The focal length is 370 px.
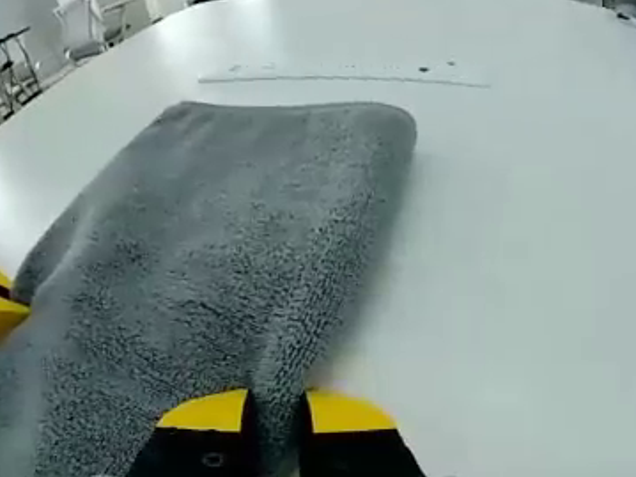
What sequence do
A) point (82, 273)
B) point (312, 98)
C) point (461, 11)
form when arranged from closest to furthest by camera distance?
point (82, 273) < point (312, 98) < point (461, 11)

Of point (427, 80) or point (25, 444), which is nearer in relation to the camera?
point (25, 444)

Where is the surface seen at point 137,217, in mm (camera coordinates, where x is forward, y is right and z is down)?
(176, -92, -11)

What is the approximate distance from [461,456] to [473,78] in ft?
0.953

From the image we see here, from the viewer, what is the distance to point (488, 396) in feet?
0.379

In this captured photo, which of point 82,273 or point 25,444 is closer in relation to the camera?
point 25,444

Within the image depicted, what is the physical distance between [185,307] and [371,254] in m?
0.077

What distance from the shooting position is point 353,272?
145 mm

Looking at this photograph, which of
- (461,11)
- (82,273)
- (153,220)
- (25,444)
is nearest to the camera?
(25,444)

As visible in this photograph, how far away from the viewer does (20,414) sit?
0.105 meters

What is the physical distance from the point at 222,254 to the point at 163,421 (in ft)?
0.263

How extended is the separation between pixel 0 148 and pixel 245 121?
42.7cm

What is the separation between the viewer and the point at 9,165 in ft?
1.045

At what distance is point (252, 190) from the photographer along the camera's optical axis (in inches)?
7.05

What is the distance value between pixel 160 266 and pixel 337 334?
80mm

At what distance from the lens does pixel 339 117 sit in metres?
0.210

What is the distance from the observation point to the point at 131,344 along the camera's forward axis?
12.7cm

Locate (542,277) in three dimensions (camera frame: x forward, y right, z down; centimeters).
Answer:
(14.5, 10.1, 1.8)

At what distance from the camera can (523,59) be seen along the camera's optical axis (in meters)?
0.316

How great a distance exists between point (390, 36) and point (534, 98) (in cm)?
20.2

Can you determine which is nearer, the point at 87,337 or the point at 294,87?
the point at 87,337

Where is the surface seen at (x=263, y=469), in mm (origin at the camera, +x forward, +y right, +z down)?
(99, -15, 71)

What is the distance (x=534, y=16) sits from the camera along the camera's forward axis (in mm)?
443
